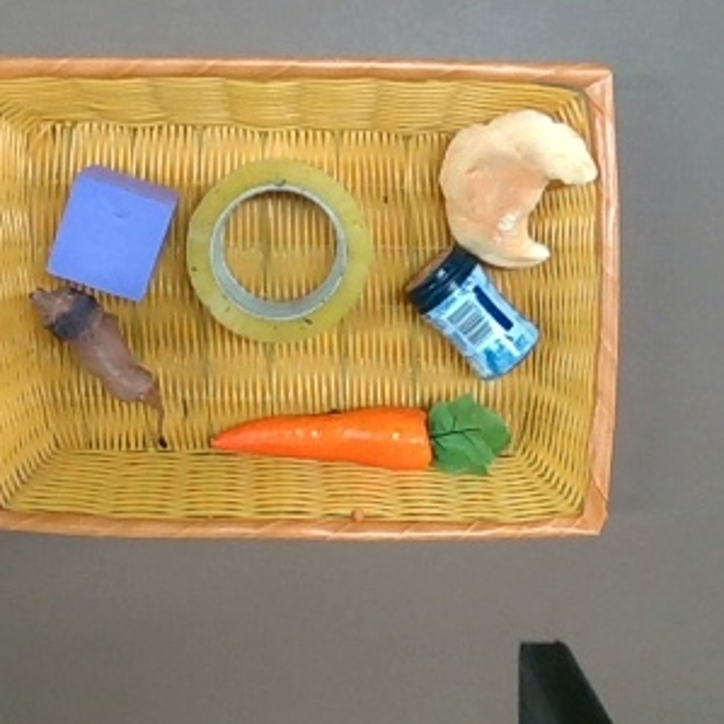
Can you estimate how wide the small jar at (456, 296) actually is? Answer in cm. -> about 4.5 centimetres
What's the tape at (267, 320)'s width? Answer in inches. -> about 4.3 inches
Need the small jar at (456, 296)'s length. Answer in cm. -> about 8.3 centimetres
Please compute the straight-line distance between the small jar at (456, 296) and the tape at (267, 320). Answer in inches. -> about 4.6 inches
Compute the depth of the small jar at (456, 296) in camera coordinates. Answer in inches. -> about 22.7 inches
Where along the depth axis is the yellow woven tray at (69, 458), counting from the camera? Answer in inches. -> about 24.5 inches
